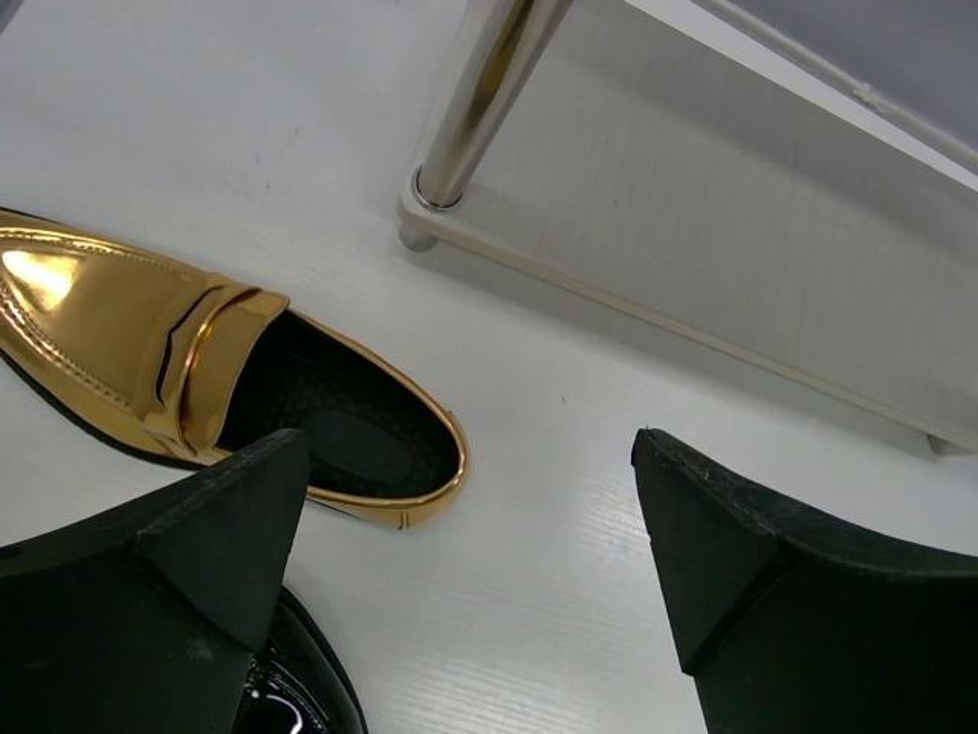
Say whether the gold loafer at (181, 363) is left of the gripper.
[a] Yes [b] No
a
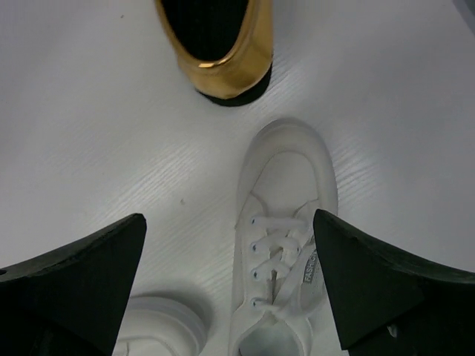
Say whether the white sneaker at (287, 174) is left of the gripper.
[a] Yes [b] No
b
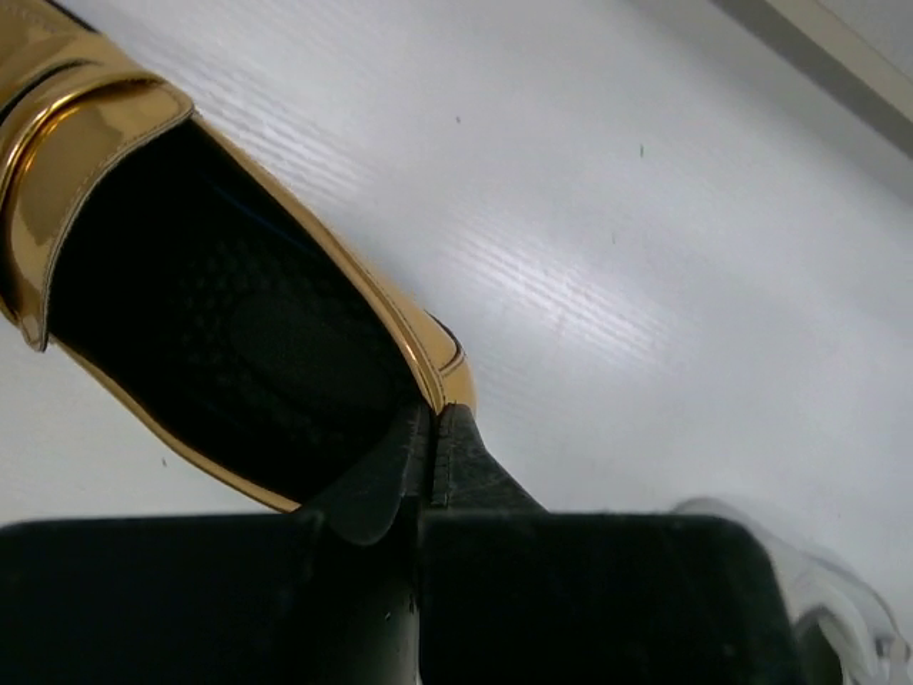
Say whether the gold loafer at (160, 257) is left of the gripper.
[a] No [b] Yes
b
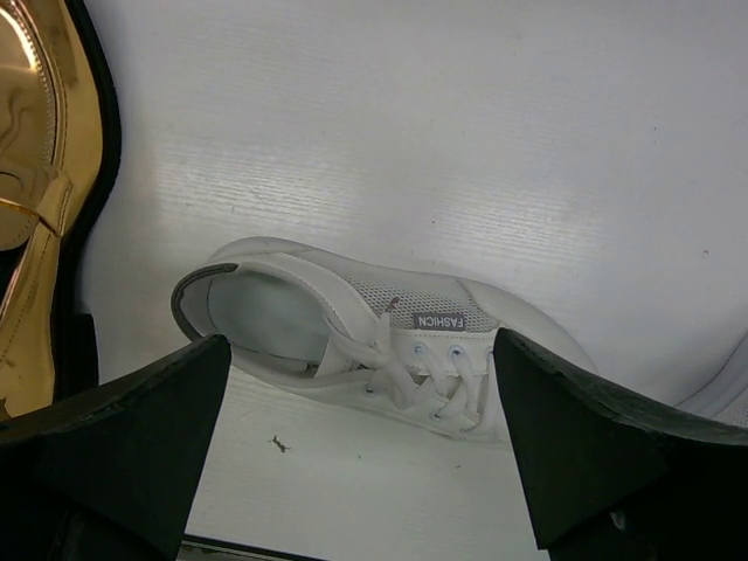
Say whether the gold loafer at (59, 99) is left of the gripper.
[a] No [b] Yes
b
